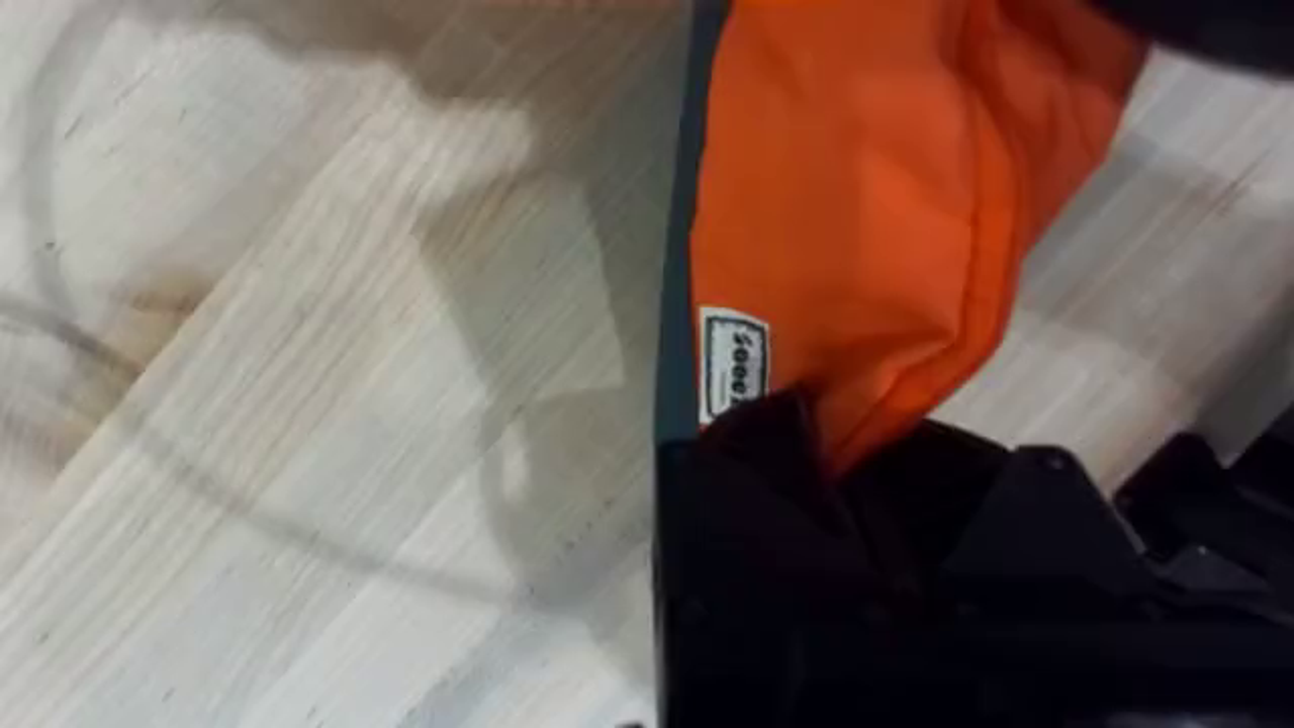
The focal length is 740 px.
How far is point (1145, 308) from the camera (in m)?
0.293
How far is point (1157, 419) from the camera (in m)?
0.313
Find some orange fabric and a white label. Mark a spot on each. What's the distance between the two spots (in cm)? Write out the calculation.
Orange fabric: at (888, 183), depth ≈ 14.9 cm
White label: at (732, 365), depth ≈ 19.1 cm
Offset across the image ≈ 4.5 cm
Depth offset = 19.1 − 14.9 = 4.2 cm
Distance = √(offset across the image² + depth offset²) = √(4.5² + 4.2²) = 6.2 cm
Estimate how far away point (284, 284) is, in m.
0.212
